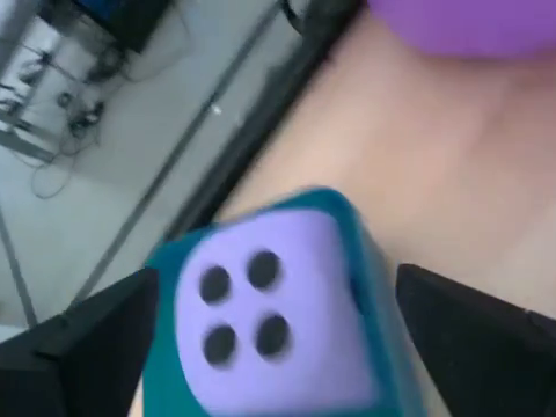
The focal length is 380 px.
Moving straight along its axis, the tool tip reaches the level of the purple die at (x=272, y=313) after 18 mm.
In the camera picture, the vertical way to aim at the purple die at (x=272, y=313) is down.
